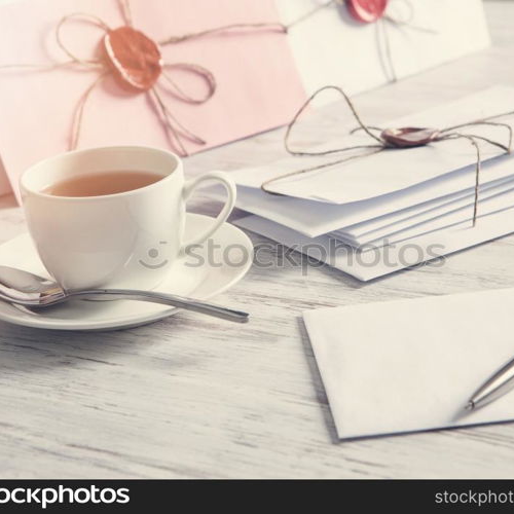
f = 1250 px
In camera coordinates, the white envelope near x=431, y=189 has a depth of 0.662 meters.
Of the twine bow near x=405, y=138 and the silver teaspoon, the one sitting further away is the twine bow.
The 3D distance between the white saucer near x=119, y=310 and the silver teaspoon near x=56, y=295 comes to 0.031 meters.
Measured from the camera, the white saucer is 0.598 meters away.
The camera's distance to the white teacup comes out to 0.585 meters.
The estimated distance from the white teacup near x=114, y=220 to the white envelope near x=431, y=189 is 0.175 meters.
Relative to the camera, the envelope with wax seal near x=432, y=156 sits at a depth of 0.687 meters.
